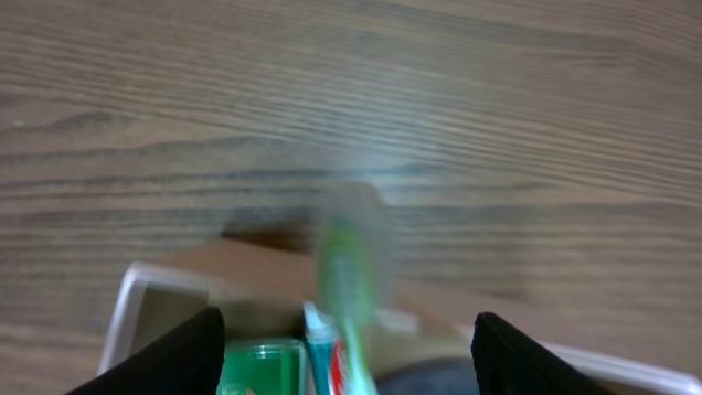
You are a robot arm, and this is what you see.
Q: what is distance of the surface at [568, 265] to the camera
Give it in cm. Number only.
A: 22.2
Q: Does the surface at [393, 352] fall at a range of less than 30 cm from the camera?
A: yes
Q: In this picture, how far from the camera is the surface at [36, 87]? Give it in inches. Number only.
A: 7.6
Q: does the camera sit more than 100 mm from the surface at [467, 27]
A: yes
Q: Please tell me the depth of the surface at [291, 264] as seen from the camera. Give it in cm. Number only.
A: 20.1
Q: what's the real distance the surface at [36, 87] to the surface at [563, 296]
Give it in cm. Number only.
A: 32.6
